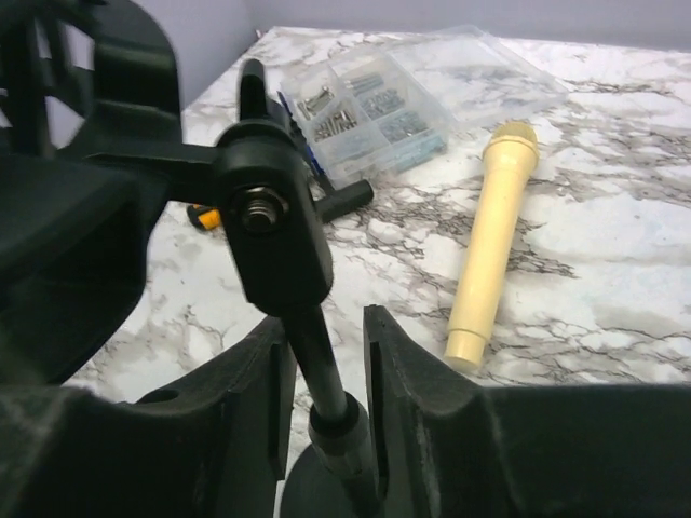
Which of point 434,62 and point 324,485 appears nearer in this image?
point 324,485

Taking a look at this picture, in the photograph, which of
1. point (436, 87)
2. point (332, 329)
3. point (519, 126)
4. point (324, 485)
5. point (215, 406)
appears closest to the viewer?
point (215, 406)

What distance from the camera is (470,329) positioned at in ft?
0.975

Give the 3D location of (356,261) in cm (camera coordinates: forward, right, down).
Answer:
(38.9, 0.8, 0.0)

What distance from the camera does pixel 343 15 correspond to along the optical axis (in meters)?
0.646

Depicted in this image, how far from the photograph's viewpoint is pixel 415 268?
14.63 inches

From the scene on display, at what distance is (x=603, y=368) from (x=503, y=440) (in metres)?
0.305

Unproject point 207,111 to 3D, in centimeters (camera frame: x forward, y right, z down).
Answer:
(60.0, -20.0, -21.3)

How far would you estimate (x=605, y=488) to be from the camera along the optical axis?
29 millimetres

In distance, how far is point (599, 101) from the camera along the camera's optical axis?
1.449ft

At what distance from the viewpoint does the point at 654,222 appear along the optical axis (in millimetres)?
346

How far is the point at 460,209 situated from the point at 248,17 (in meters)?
0.573

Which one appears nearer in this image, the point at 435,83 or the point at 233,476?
the point at 233,476

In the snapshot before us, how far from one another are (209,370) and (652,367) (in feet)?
1.016

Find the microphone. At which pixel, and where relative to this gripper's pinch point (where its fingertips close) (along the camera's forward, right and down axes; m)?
[488, 243], offset (0.181, 0.115, -0.034)

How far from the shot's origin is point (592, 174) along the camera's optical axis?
388mm

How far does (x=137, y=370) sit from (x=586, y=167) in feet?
1.478

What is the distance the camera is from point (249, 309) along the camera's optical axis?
1.263ft
